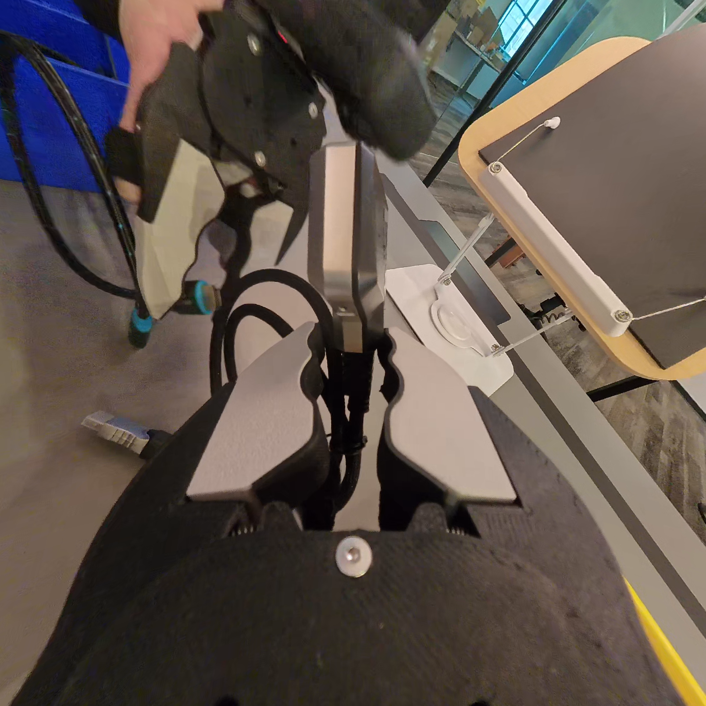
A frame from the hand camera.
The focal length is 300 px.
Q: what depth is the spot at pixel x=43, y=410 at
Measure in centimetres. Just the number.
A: 18.1
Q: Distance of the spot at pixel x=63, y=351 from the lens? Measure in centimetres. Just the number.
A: 20.0
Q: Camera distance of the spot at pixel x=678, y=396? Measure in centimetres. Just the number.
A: 334.8
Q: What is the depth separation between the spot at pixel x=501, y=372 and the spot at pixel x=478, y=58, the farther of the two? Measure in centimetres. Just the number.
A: 430.2
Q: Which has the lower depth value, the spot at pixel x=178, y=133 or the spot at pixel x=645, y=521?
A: spot at pixel x=178, y=133
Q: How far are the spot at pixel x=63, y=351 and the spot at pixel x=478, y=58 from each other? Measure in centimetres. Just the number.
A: 692.5
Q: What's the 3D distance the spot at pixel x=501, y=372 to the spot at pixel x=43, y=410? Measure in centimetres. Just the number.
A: 49.3
